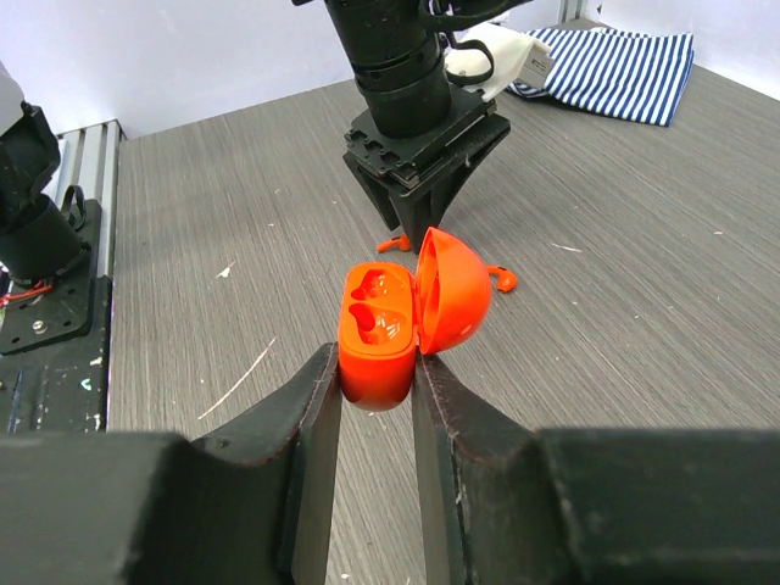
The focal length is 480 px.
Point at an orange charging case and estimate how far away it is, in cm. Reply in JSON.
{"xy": [396, 310], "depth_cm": 13.0}
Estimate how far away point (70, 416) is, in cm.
33.5
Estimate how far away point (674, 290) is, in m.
0.352
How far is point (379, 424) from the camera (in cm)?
30.6
